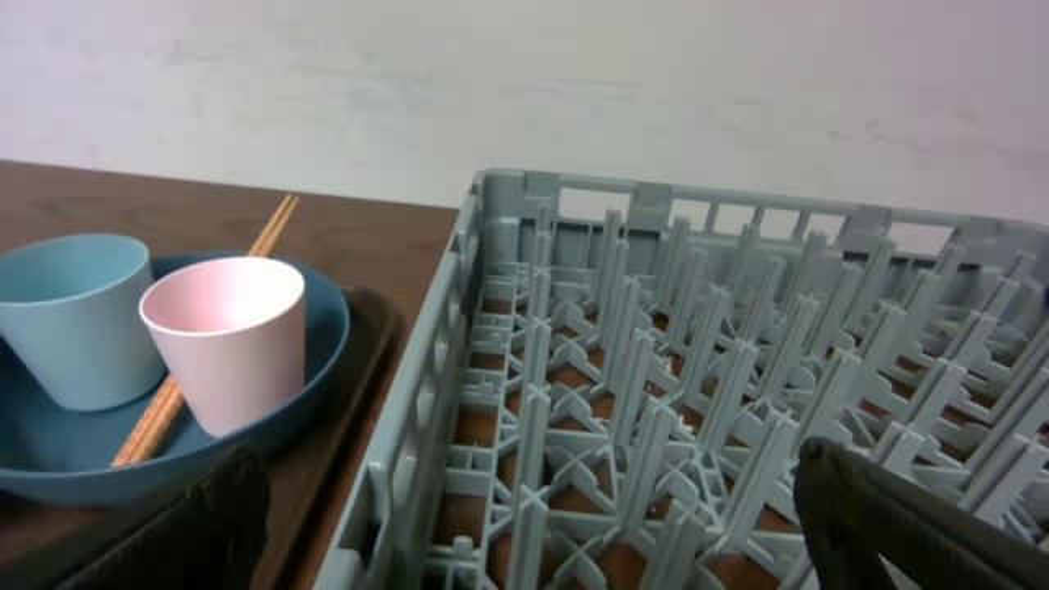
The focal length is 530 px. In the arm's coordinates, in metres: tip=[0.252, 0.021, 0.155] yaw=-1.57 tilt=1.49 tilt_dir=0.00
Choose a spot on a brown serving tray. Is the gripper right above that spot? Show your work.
Brown serving tray: pixel (38, 523)
Going straight down, the gripper lands: below the picture
Gap right in the picture ≈ -0.221 m
Gap up in the picture ≈ 0.098 m
Picture right, in the arm's axes = (cos(yaw), sin(yaw)) = (cos(-1.57), sin(-1.57)) = (0.001, -1.000)
Picture up, in the arm's axes = (-sin(yaw), cos(yaw)) = (1.000, 0.001)
Move = gap right × picture right + gap up × picture up = -0.221 × (0.001, -1.000) + 0.098 × (1.000, 0.001) = (0.098, 0.221) m
New position = tip + move = (0.252, 0.021) + (0.098, 0.221) = (0.350, 0.242) m
Length of the move = √(0.098² + 0.221²) = 0.242 m
Lined up (within 0.02 m)? 0.242 ≥ 0.02, so no
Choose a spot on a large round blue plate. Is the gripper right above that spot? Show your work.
Large round blue plate: pixel (59, 443)
Going straight down, the gripper lands: below the picture
Gap right in the picture ≈ -0.243 m
Gap up in the picture ≈ 0.142 m
Picture right, in the arm's axes = (cos(yaw), sin(yaw)) = (cos(-1.57), sin(-1.57)) = (0.001, -1.000)
Picture up, in the arm's axes = (-sin(yaw), cos(yaw)) = (1.000, 0.001)
Move = gap right × picture right + gap up × picture up = -0.243 × (0.001, -1.000) + 0.142 × (1.000, 0.001) = (0.142, 0.243) m
New position = tip + move = (0.252, 0.021) + (0.142, 0.243) = (0.394, 0.264) m
Length of the move = √(0.142² + 0.243²) = 0.281 m
Lined up (within 0.02 m)? 0.281 ≥ 0.02, so no
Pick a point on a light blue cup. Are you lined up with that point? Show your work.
Light blue cup: pixel (74, 277)
Going straight down, the gripper lands: below the picture
Gap right in the picture ≈ -0.254 m
Gap up in the picture ≈ 0.201 m
Picture right, in the arm's axes = (cos(yaw), sin(yaw)) = (cos(-1.57), sin(-1.57)) = (0.001, -1.000)
Picture up, in the arm's axes = (-sin(yaw), cos(yaw)) = (1.000, 0.001)
Move = gap right × picture right + gap up × picture up = -0.254 × (0.001, -1.000) + 0.201 × (1.000, 0.001) = (0.201, 0.254) m
New position = tip + move = (0.252, 0.021) + (0.201, 0.254) = (0.453, 0.275) m
Length of the move = √(0.201² + 0.254²) = 0.324 m
Lined up (within 0.02 m)? 0.324 ≥ 0.02, so no
